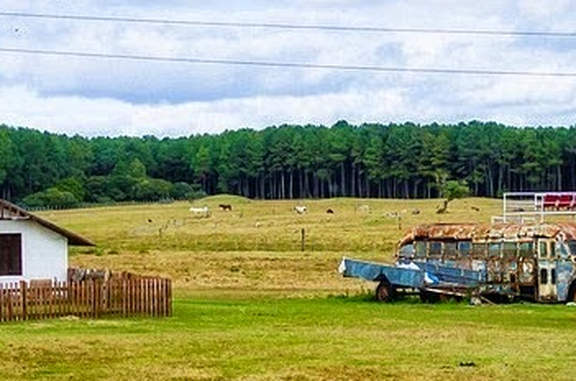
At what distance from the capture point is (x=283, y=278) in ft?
213

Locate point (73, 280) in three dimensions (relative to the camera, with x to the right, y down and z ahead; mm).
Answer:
(-7005, 2921, 46967)

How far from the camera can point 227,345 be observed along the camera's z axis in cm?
3400

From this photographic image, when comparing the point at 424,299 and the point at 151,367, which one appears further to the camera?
the point at 424,299

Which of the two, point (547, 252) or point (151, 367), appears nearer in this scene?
point (151, 367)

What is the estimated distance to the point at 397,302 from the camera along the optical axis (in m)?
49.7

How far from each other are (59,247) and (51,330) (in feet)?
38.8

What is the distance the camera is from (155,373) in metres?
28.9

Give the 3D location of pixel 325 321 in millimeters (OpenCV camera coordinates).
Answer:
(1083, 3744, 41142)

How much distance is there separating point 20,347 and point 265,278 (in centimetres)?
3183

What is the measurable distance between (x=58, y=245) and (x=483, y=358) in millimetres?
23002

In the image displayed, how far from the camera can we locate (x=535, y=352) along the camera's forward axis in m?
32.3

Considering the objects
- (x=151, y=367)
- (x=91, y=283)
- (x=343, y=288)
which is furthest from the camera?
(x=343, y=288)

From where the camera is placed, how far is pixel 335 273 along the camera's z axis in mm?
68441

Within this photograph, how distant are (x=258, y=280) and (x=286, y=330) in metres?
26.4

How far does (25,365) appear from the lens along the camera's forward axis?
101 ft

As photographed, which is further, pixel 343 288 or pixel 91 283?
pixel 343 288

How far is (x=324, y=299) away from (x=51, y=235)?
32.0 ft

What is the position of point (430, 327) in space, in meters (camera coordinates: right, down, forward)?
(3.88, 3.73, 38.96)

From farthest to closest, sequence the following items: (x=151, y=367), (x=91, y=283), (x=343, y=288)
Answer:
(x=343, y=288) > (x=91, y=283) > (x=151, y=367)

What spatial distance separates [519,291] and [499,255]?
56.0 inches

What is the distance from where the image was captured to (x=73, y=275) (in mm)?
50009

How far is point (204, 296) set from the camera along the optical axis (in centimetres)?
5376
